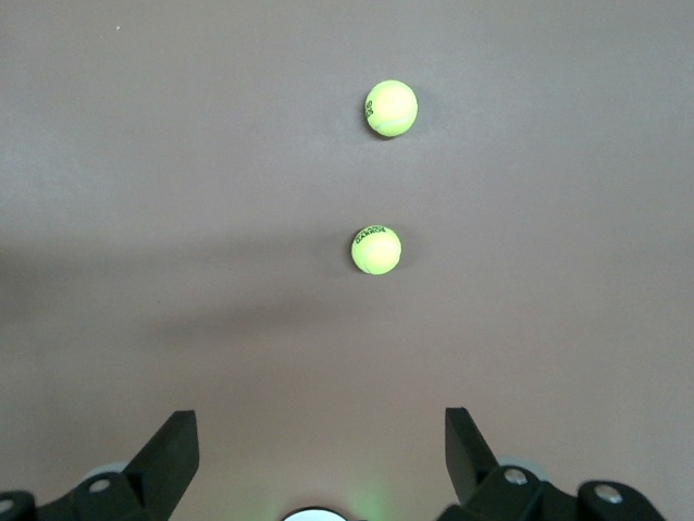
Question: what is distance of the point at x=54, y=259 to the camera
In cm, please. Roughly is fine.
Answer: 60

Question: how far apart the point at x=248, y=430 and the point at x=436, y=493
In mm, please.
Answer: 337

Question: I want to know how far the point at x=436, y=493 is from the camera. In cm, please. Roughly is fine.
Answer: 71

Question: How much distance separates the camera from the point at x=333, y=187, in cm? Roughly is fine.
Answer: 60

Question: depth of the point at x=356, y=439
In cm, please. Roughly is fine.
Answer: 68

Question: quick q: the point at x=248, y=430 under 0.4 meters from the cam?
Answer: no

